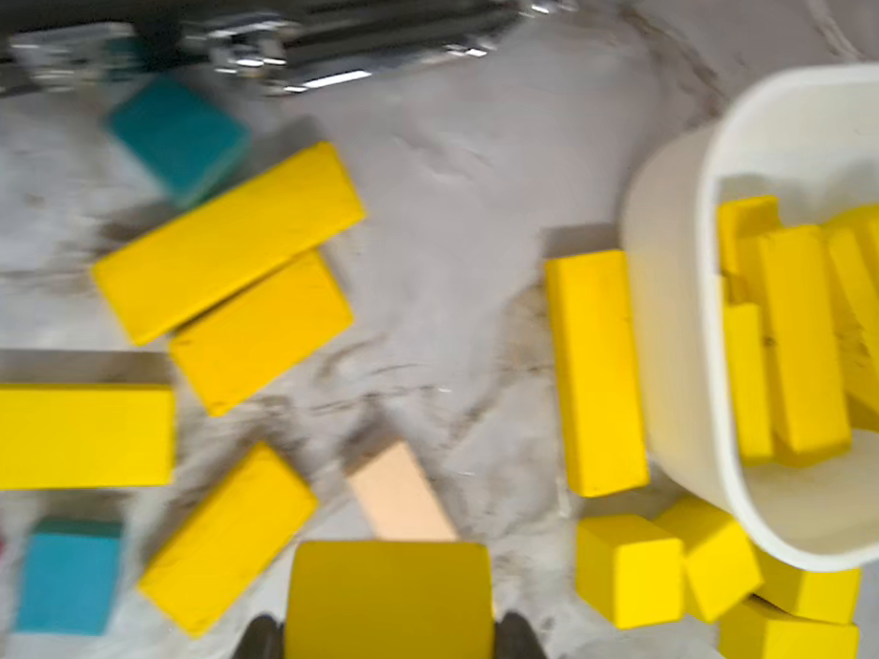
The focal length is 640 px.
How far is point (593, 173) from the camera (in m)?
0.271
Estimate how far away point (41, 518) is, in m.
0.217
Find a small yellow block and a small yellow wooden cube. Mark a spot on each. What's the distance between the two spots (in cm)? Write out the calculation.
Small yellow block: pixel (259, 506), depth ≈ 22.2 cm
Small yellow wooden cube: pixel (627, 558), depth ≈ 24.2 cm
Offset across the image ≈ 13.7 cm
Depth offset = 24.2 − 22.2 = 2.0 cm
Straight-line distance = √(offset across the image² + depth offset²) = √(13.7² + 2.0²) = 13.8 cm
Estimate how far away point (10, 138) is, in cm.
21.5
